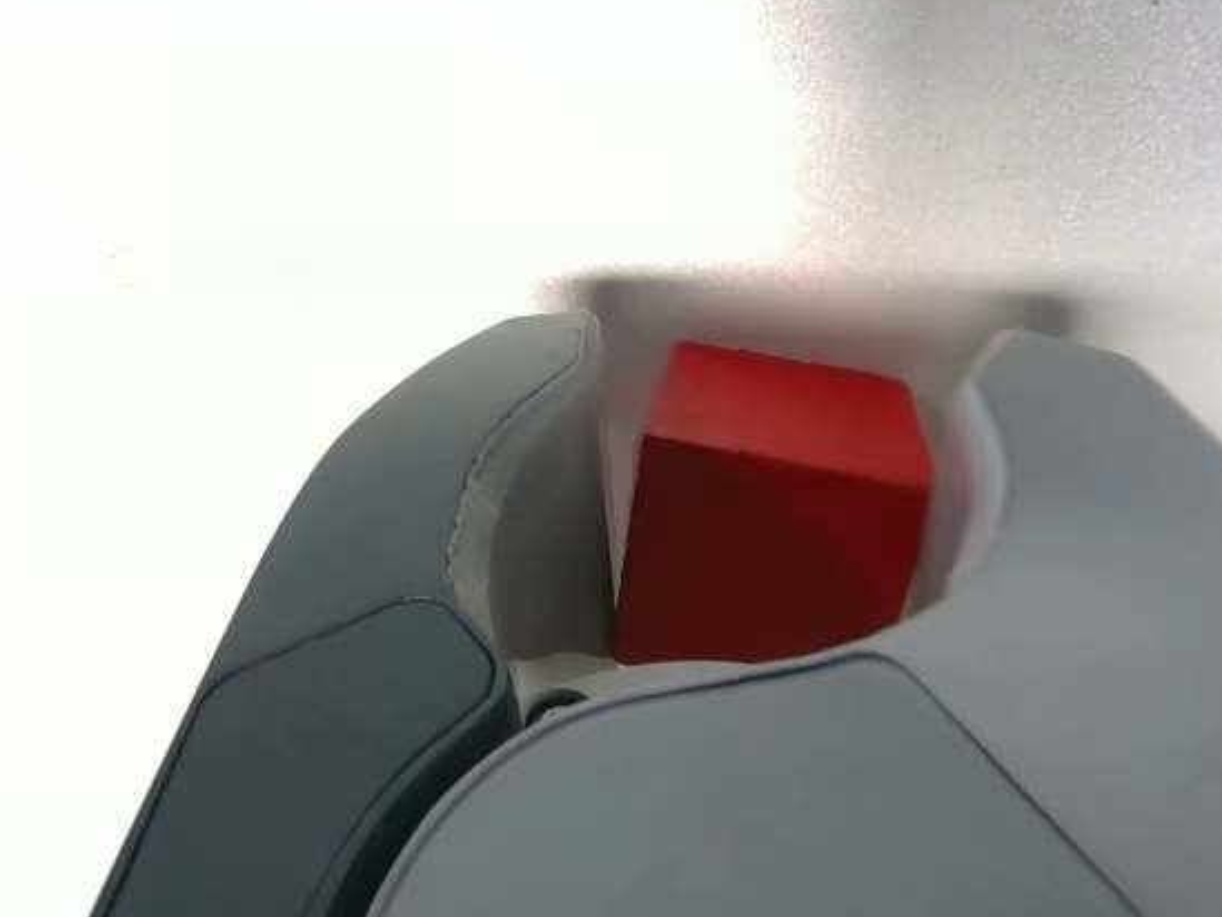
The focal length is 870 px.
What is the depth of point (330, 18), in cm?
14.5
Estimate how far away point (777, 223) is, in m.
0.141
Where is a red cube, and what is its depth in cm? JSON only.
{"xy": [786, 472], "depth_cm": 11.1}
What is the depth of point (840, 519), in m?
0.111
